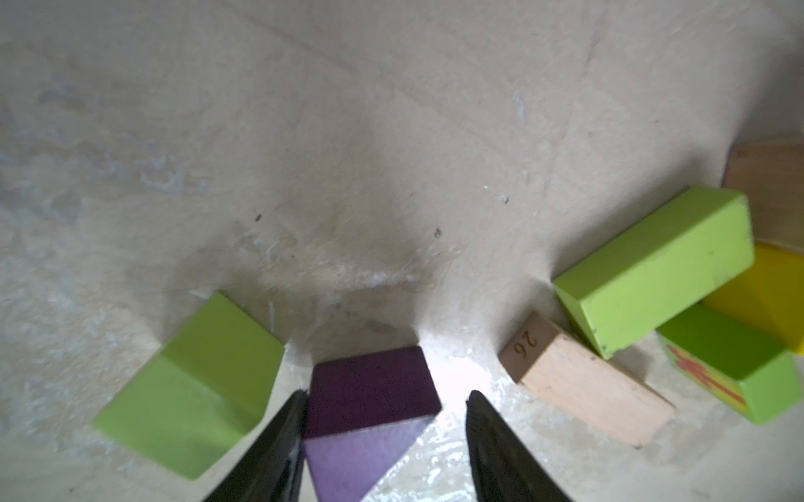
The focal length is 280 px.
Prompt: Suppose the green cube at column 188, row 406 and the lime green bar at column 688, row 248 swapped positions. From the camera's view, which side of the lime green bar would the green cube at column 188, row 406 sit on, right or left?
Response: Right.

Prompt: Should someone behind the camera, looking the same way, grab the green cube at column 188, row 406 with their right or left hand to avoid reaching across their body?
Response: Left.

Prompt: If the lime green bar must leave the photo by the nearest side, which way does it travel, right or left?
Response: Right.

